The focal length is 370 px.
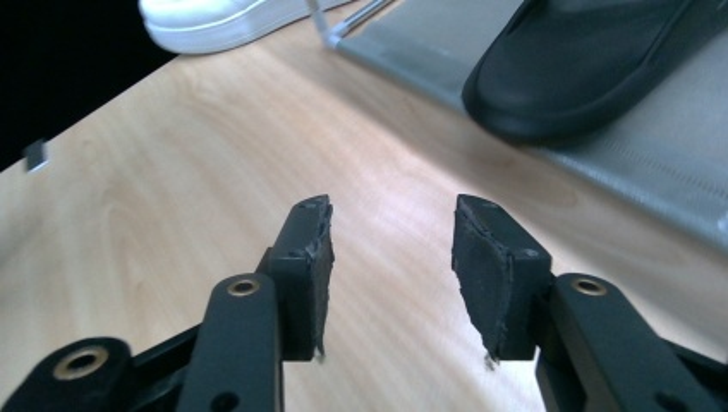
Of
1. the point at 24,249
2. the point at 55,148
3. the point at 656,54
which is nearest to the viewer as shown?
the point at 656,54

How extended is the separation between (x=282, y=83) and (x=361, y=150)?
0.124 metres

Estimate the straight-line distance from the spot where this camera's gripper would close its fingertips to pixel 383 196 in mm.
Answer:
121

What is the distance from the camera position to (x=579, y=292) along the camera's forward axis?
6.7 centimetres

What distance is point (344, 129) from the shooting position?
27.8cm

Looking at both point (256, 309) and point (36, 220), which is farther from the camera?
point (36, 220)

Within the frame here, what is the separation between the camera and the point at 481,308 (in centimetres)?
8.7

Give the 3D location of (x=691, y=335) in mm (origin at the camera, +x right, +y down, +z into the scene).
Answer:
(134, 53, 151)

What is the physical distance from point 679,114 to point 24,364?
1.372 ft

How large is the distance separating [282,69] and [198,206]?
15.5 cm

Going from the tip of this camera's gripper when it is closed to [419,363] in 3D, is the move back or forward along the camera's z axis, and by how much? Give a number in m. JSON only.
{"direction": "forward", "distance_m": 0.061}

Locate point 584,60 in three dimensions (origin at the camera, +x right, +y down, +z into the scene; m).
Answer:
(0.120, -0.078, 0.201)

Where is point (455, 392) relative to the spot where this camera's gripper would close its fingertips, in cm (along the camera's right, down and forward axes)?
(3.2, 7.5, 5.0)

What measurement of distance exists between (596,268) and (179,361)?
0.591 feet

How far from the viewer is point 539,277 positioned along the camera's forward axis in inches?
2.89

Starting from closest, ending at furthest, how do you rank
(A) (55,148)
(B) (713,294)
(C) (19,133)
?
(B) (713,294)
(A) (55,148)
(C) (19,133)

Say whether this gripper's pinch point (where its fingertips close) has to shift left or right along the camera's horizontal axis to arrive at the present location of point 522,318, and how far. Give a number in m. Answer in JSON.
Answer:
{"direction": "right", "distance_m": 0.024}

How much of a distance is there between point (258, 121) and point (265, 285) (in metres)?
0.266

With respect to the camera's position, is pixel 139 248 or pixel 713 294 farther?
pixel 139 248

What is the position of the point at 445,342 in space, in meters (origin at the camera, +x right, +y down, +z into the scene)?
(0.039, 0.064, 0.175)

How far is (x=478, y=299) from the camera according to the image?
0.290 feet

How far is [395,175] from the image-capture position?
0.240 m

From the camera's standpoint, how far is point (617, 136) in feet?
0.677

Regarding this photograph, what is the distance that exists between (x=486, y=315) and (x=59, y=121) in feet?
1.723

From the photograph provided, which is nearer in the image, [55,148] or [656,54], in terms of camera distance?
[656,54]

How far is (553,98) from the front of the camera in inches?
7.52

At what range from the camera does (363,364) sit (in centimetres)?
17.9
